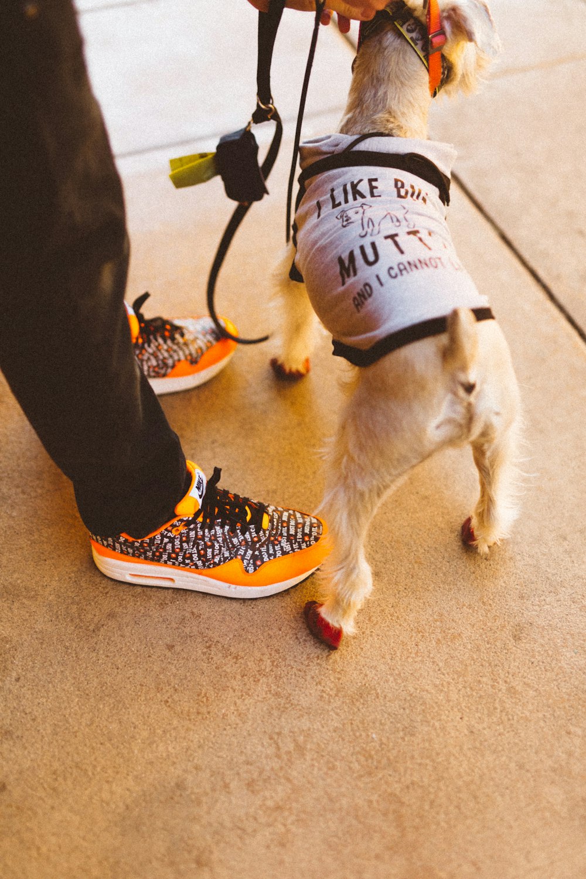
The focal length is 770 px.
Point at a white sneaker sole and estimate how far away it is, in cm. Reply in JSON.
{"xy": [186, 578], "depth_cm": 95.0}
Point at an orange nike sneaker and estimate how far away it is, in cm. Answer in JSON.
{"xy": [219, 545], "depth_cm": 94.8}
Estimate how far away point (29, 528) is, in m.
1.009
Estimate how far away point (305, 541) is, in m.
0.964
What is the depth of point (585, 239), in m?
1.319
